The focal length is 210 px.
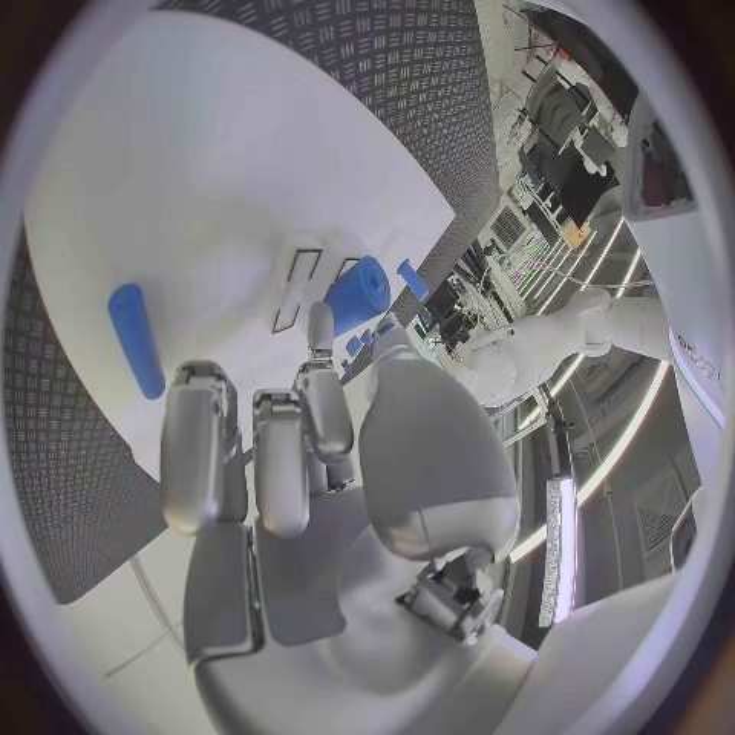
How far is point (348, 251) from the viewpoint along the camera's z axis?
0.411 feet

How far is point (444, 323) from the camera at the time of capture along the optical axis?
173.4 centimetres

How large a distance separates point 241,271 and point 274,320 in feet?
0.121

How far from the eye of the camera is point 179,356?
0.296 feet

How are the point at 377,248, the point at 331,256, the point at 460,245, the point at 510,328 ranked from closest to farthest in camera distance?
1. the point at 331,256
2. the point at 377,248
3. the point at 510,328
4. the point at 460,245

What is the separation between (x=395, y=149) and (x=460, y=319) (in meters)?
1.808

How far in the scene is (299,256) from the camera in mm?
99

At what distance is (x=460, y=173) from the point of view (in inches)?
6.96

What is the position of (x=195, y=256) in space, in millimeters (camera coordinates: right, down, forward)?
(-70, -37, 66)

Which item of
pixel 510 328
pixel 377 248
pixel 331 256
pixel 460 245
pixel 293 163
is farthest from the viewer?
pixel 460 245

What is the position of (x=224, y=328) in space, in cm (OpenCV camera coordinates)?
(-8.1, -1.8, 10.7)

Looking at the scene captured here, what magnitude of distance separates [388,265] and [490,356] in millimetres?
229

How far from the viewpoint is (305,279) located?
0.117 metres

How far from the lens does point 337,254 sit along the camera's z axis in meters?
0.119

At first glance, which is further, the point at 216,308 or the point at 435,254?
the point at 435,254

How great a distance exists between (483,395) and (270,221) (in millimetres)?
349

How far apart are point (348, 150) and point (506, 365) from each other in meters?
0.347

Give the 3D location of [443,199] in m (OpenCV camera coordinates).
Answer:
(0.097, -0.155, 0.199)

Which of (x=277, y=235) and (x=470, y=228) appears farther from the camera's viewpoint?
(x=470, y=228)

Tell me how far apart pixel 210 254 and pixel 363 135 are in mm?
90

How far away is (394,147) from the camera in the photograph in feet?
0.331

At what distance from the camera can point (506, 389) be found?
30.1 centimetres

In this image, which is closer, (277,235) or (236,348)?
(277,235)
